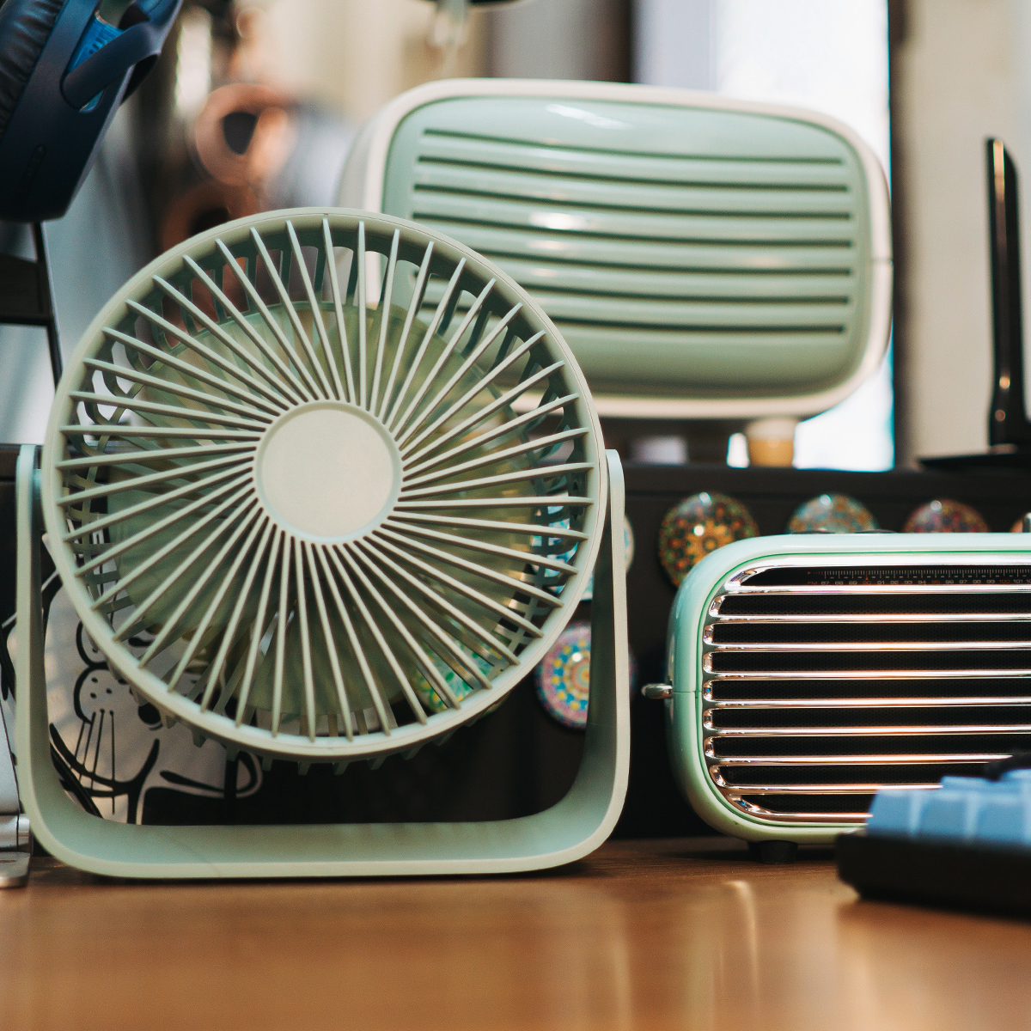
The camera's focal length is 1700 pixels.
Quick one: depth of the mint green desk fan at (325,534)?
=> ~19 inches
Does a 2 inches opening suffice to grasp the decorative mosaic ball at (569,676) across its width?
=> yes
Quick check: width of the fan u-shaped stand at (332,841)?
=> ~7 inches
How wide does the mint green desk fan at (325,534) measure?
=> ~7 inches
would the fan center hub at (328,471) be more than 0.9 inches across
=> yes
